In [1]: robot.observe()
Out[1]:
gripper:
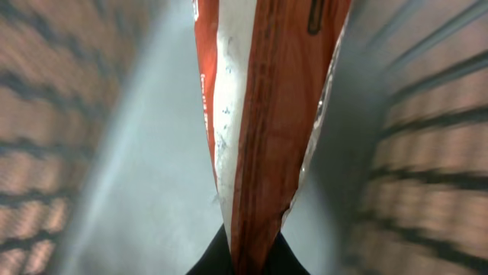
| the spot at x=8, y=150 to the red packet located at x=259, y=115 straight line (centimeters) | 17 |
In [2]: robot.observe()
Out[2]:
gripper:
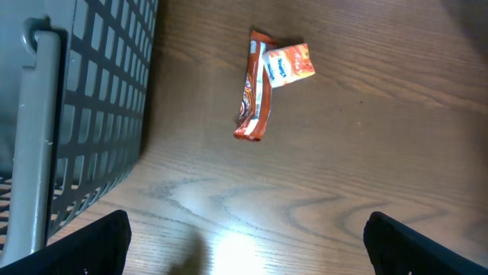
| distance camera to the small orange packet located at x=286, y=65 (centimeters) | 36 |
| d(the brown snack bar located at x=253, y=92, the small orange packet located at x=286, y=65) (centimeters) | 6 |
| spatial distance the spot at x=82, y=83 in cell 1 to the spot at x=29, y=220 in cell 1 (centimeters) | 11 |
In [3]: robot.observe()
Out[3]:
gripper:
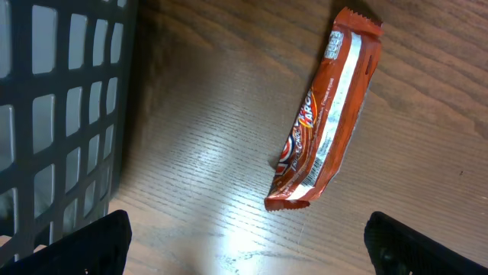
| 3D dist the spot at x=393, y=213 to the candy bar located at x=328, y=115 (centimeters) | 14 |
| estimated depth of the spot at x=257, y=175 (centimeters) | 25 |
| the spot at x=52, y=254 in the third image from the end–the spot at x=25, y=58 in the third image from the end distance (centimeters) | 16 |
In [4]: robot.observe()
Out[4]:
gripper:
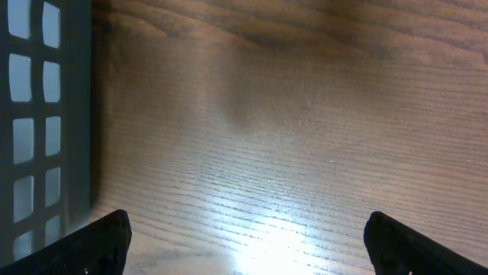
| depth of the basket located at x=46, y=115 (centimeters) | 16 |
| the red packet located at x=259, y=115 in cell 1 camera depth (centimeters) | 6 |
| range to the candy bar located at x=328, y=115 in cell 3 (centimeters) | 19 |
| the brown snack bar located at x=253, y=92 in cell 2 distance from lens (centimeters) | 38 |
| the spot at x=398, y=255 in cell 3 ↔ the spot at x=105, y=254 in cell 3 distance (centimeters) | 10 |
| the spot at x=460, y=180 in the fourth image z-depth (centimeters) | 19 |
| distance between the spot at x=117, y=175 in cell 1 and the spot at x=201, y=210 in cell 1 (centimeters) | 8 |
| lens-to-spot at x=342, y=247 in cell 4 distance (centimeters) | 21 |
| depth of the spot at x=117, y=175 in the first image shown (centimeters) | 23 |
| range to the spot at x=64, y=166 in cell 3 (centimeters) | 13 |
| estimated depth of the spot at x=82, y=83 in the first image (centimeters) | 18 |
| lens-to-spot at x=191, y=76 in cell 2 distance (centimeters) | 40 |
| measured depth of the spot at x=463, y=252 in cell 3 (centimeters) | 26 |
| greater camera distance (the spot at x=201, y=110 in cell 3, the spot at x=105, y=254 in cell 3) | spot at x=201, y=110 in cell 3 |
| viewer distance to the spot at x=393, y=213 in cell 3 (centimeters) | 25 |
